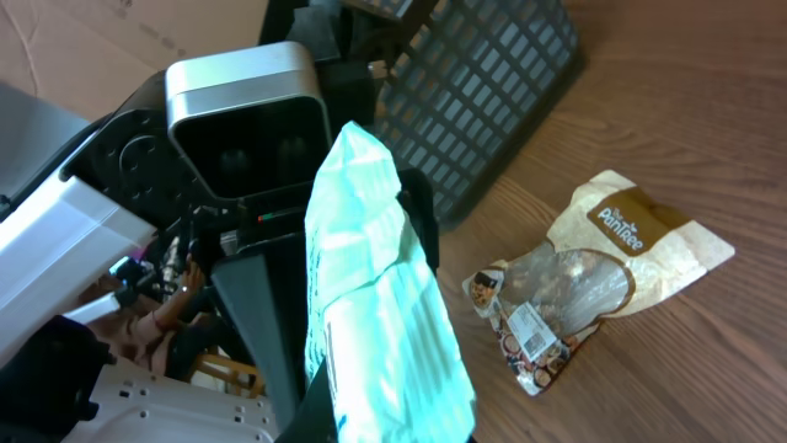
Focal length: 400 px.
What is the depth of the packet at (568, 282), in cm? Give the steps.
Real size ≈ 21.5 cm
Edge pixels: (496, 334), (672, 209)
Size in the image = √((672 - 496)² + (334 - 209)²) = 216 px
Depth = focal length · real size / size in the image = 400 · 21.5 / 216 = 39.8 cm
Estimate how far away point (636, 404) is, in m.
0.339
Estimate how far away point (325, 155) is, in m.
0.130
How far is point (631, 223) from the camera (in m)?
0.390
